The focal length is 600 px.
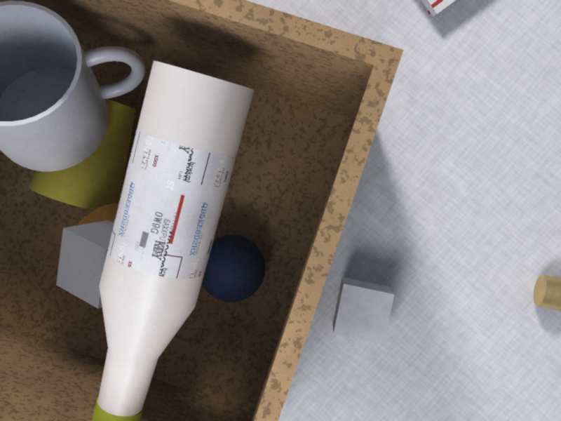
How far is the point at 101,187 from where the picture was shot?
48.1 cm

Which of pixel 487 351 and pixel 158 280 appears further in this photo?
pixel 487 351

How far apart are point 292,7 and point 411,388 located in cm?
35.2

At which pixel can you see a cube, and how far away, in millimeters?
[362,310], 487 millimeters

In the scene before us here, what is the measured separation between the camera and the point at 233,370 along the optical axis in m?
0.54

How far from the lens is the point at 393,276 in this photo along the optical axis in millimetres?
526

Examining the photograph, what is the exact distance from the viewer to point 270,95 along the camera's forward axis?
52.7 cm

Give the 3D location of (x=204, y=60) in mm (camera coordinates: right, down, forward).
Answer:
(-60, -118, 473)

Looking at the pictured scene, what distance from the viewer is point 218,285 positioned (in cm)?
48.1

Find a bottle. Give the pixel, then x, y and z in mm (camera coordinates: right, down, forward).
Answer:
(165,225), at (-64, 8, 334)

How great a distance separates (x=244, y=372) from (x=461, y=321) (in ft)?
0.65

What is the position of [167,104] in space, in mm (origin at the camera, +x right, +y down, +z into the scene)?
(-62, -57, 325)

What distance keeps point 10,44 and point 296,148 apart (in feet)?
0.78

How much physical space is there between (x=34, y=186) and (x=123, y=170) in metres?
0.07

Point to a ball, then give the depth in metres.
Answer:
[233,269], 0.477 metres

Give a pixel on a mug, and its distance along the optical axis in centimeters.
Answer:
[45, 80], 47.0 centimeters

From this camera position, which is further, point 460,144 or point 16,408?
point 460,144

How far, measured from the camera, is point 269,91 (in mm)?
523

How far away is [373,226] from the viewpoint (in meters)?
0.53

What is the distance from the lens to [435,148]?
52.1cm
